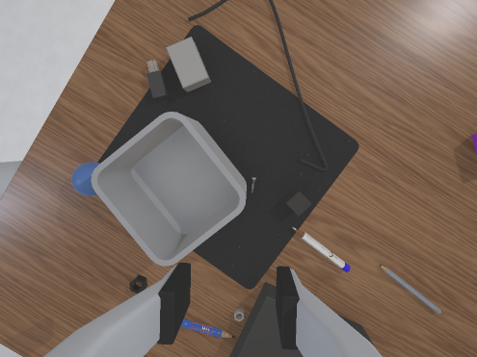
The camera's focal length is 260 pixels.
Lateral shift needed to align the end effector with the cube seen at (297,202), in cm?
Right: 7 cm

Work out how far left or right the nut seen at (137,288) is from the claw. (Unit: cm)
Left: 15 cm

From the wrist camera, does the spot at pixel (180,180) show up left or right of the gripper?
Left

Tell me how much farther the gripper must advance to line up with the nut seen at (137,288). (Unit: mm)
190 mm

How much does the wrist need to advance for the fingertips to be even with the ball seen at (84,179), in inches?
6 in

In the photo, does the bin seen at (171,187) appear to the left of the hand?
Yes

